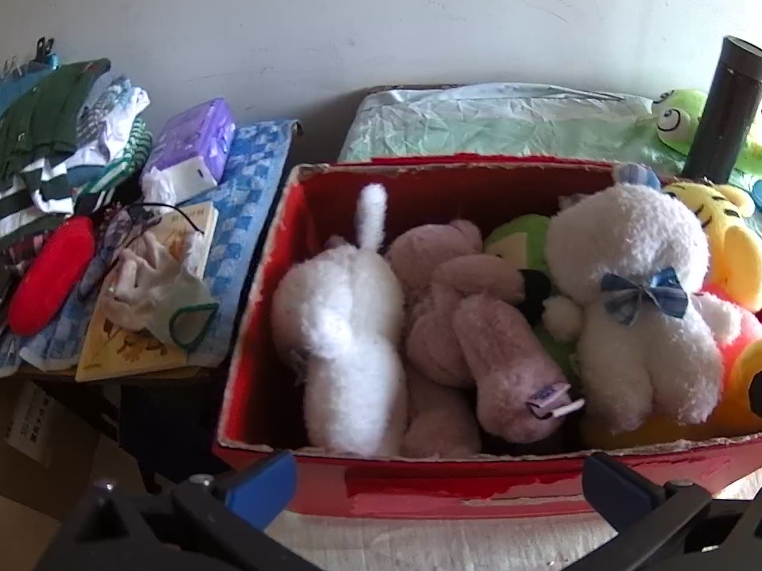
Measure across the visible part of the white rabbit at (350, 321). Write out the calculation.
Actual span ≈ 6.9 cm
Opposite edges: (272, 324), (402, 320)
Apparent span = √((402 − 272)² + (324 − 320)²) = 130 px
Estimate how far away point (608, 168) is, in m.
0.267
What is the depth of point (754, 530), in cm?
6.6
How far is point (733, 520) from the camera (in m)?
0.079
